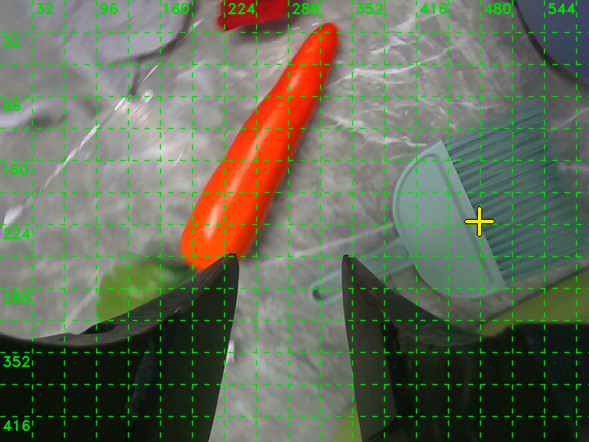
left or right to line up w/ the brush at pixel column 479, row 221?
right
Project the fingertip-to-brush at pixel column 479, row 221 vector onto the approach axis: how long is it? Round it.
8 cm
